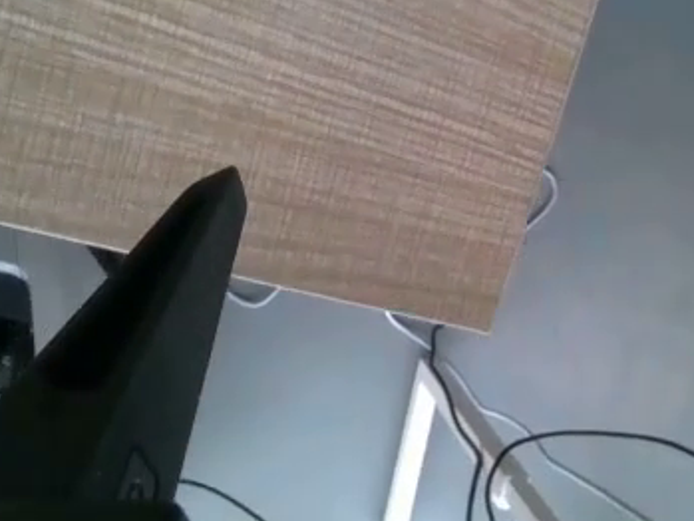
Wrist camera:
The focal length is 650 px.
the spot at (631,219) distance to camera (mm) ... 1070
the spot at (442,444) distance from viewpoint (mm) ... 1083
the spot at (468,92) vs the spot at (649,261) farther ... spot at (649,261)
